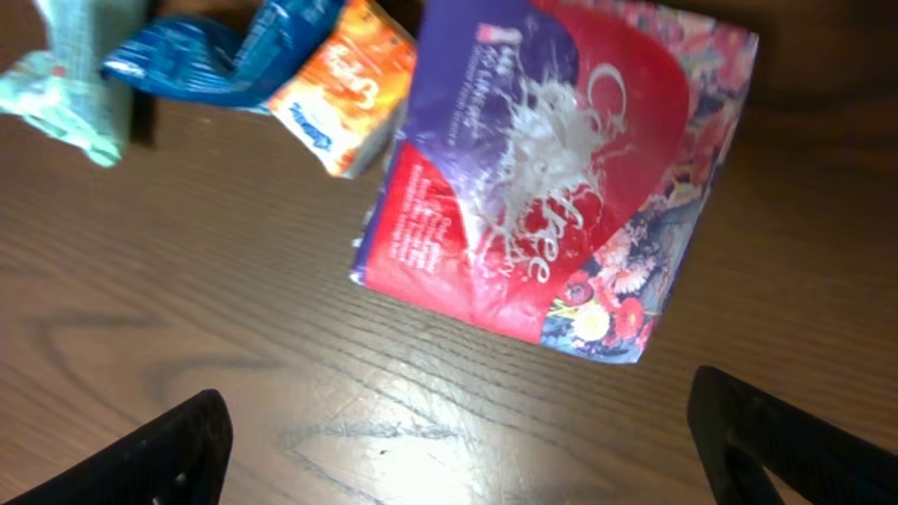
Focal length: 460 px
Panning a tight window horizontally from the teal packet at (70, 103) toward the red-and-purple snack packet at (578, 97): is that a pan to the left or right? right
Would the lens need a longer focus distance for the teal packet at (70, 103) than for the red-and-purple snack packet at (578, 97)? yes
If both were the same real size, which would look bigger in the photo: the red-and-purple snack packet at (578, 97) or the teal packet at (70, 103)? the red-and-purple snack packet
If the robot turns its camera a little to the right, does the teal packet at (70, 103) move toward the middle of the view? no
